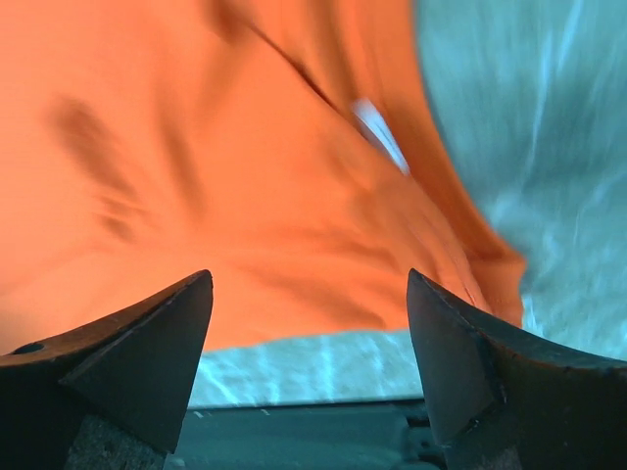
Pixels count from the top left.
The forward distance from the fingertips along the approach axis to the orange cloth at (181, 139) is 3.8 inches.
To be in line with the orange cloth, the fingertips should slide 2.9 inches to the left.
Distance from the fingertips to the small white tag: 2.9 inches.
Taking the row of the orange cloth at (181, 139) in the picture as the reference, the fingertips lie below it.
